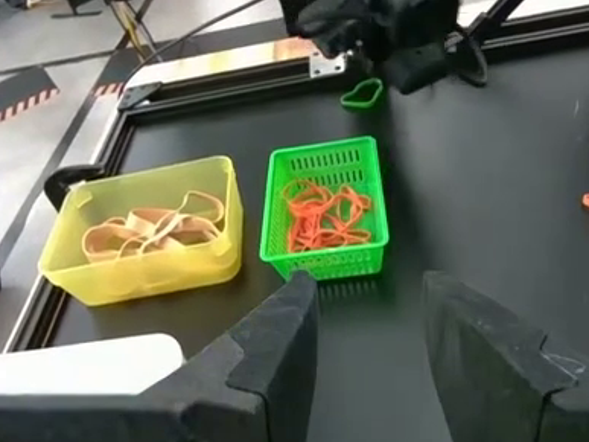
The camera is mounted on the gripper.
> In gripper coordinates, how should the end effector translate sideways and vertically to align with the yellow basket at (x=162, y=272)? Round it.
Left by 7 inches, down by 6 inches.
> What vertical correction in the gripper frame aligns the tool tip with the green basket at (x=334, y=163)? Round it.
Down by 3 inches.
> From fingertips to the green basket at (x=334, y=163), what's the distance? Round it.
17 inches.
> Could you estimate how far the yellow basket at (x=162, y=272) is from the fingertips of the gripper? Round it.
16 inches.
